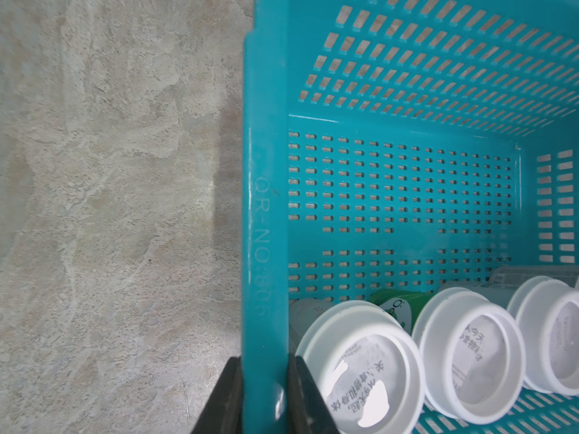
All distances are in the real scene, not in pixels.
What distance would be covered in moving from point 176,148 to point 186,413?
176mm

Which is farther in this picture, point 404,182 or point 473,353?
point 404,182

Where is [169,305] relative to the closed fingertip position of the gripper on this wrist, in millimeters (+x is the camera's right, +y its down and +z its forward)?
(-76, 4, 69)

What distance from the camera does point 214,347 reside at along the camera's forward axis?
170 mm

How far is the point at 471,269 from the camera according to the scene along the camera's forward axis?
26.6cm

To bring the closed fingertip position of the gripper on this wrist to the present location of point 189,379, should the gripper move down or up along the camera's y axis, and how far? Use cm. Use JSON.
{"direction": "down", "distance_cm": 5.4}

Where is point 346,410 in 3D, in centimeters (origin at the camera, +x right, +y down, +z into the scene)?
(2.8, 9.1, 12.1)

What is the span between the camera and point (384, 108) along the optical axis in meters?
0.221

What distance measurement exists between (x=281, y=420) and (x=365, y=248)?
169 mm

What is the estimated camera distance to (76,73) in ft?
0.491

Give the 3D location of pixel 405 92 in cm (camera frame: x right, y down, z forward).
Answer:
(9.1, -9.2, 20.6)

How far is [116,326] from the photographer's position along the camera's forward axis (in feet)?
0.491

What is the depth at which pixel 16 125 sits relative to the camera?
137mm

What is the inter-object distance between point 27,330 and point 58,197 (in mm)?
78

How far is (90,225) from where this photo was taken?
14.8cm

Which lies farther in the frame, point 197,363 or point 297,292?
point 297,292

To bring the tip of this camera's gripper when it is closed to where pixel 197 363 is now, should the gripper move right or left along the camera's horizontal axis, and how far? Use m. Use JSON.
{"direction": "left", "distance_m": 0.058}

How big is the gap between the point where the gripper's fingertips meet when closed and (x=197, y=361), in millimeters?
102

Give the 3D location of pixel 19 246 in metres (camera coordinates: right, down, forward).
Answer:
(-0.166, 0.017, 0.134)

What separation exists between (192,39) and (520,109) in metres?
0.292

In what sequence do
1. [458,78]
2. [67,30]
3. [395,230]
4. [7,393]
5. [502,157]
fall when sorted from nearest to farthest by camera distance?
1. [7,393]
2. [67,30]
3. [458,78]
4. [395,230]
5. [502,157]

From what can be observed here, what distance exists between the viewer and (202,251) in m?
0.171

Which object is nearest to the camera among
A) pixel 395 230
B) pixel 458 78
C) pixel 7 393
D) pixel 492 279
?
pixel 7 393

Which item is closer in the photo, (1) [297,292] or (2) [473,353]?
(2) [473,353]

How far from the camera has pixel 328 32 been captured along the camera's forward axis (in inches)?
5.90

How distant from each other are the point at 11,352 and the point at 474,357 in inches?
11.06

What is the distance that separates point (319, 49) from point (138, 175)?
141mm
